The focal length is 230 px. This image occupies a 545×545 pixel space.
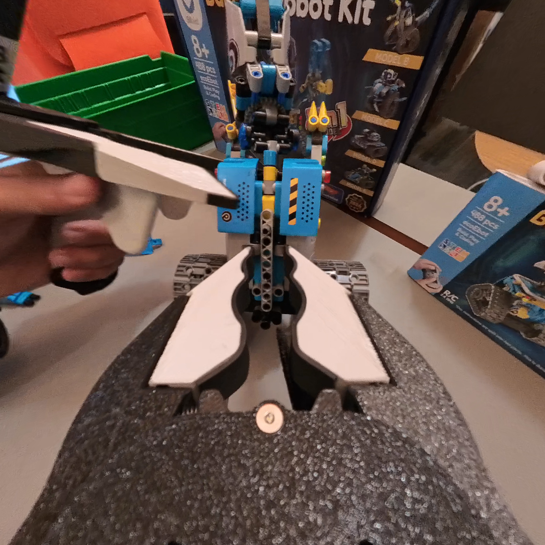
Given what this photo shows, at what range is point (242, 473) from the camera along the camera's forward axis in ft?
0.143

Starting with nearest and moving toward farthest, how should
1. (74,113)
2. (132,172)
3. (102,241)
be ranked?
1. (132,172)
2. (102,241)
3. (74,113)

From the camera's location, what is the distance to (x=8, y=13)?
0.123m

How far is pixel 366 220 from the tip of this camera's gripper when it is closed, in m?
0.233

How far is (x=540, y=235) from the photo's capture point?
172mm

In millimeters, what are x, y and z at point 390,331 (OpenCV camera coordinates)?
(40, 20, 78)

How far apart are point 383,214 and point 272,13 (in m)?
0.267

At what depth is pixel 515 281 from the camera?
0.643ft

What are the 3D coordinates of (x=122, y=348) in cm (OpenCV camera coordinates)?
(-15.2, 7.7, 23.3)

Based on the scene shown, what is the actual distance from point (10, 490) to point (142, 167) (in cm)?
26.2

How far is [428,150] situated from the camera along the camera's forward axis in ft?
5.450

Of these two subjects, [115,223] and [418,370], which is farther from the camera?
[115,223]

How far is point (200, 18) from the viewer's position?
10.80 inches

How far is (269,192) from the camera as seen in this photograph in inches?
5.54

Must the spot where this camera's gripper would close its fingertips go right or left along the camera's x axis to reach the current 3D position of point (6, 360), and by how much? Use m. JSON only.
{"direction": "left", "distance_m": 0.263}

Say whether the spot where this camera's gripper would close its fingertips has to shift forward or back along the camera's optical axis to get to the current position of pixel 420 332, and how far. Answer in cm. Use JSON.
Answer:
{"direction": "forward", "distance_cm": 8.3}

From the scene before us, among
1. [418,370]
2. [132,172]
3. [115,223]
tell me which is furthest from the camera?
[115,223]

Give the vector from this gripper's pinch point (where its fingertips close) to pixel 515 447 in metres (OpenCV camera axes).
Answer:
(0.193, 0.154, 0.029)

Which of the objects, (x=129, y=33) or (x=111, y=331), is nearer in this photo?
(x=111, y=331)

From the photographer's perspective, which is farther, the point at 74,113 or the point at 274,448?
the point at 74,113

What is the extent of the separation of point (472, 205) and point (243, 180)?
0.202m

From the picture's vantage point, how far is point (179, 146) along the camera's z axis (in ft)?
1.400

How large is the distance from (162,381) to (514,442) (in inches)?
10.81

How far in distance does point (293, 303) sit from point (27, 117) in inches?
6.43

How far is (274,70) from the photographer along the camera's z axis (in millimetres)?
137

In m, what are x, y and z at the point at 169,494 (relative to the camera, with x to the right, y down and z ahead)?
(-0.018, 0.040, 0.041)

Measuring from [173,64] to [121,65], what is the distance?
0.317ft
